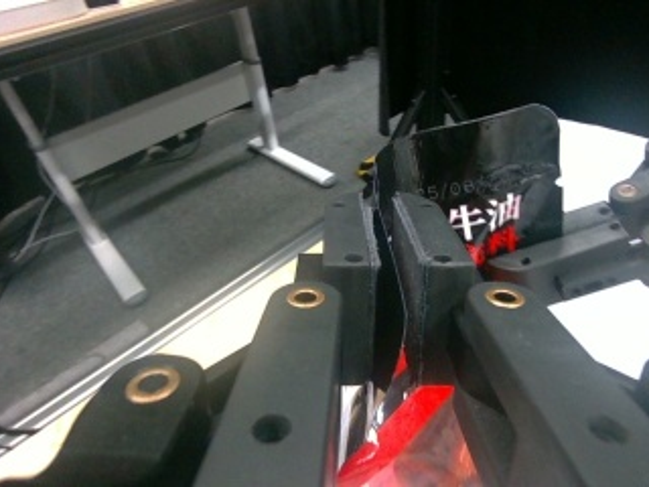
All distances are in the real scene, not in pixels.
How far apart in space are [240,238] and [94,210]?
662mm

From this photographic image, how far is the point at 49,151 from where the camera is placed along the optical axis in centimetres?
131.2

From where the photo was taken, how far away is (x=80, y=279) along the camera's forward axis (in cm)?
145.0

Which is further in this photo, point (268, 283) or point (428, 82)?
point (428, 82)

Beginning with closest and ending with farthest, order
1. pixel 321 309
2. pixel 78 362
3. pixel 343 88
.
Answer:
pixel 321 309 → pixel 78 362 → pixel 343 88

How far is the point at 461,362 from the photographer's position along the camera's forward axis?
0.078 metres

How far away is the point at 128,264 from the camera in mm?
1473

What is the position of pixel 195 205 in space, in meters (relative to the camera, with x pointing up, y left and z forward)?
(0.142, 0.483, 1.690)

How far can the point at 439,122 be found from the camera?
151.1 centimetres

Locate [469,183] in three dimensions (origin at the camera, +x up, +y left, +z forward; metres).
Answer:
(0.017, -0.042, 0.125)

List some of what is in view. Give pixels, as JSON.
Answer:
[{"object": "film", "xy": [396, 274]}]

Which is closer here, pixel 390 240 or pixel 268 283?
pixel 390 240

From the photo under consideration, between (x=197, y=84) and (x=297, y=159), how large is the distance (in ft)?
1.479

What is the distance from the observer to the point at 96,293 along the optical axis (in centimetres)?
138.8

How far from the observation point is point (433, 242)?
0.087m

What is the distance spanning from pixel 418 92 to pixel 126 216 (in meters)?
1.158

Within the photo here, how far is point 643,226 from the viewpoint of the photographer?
5.38 inches

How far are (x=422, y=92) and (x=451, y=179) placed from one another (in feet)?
4.751
